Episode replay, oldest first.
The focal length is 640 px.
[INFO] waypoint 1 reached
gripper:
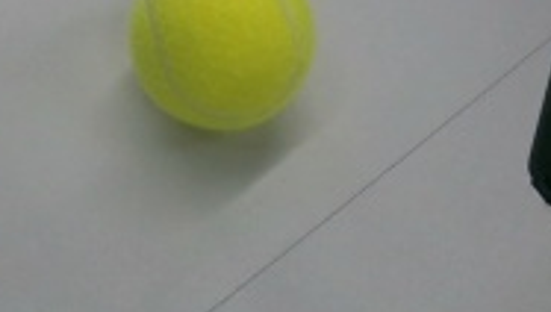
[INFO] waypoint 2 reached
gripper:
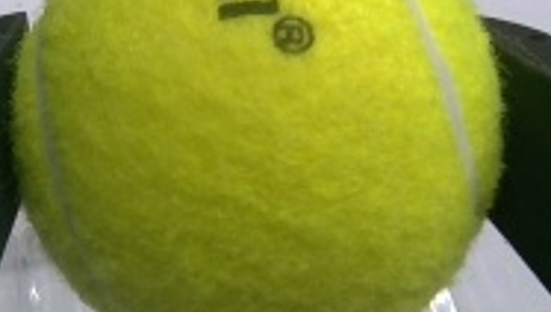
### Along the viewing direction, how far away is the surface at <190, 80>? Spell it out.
Seven centimetres

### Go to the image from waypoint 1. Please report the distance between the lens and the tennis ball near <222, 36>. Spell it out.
Twenty centimetres

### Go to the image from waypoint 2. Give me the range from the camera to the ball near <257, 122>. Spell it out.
Seven centimetres

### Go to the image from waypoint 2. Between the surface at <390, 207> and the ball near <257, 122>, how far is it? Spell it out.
Two centimetres

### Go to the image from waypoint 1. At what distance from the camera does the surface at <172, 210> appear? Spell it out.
Twenty-three centimetres

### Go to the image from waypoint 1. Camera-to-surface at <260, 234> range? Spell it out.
Twenty-three centimetres

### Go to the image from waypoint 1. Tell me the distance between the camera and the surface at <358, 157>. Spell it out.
Twenty-six centimetres

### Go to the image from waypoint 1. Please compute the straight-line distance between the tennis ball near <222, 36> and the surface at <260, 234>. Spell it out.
Seven centimetres

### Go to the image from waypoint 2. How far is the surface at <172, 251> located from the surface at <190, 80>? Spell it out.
Two centimetres

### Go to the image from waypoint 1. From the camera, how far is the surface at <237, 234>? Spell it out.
Twenty-three centimetres

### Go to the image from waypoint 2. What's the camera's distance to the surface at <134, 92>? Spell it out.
Seven centimetres

